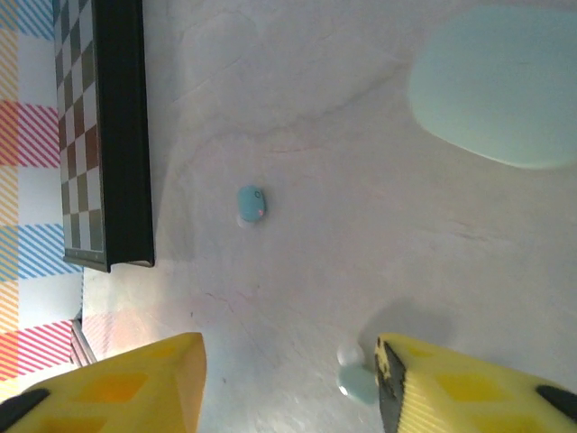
Question: Sideways distance, fingertips to the black checkerboard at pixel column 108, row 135?
(A) right 0.163 m (B) left 0.163 m
Answer: (B)

Question: How far must the jaws travel forward to reach the level of the light blue earbud at pixel column 251, row 204?
(A) 0.068 m (B) 0.126 m (C) 0.036 m
Answer: (B)

Question: By how much should the gripper move forward to bring its tips level with the black checkerboard?
(A) 0.252 m (B) 0.168 m
Answer: (A)

Question: Please check if the fingers are aligned to the pale mint earbud at pixel column 359, row 380 within 0.046 m.
(A) No (B) Yes
Answer: (A)

Question: Is the light blue earbud at pixel column 251, row 204 within 0.044 m of the gripper's line of approach?
(A) Yes (B) No
Answer: (A)

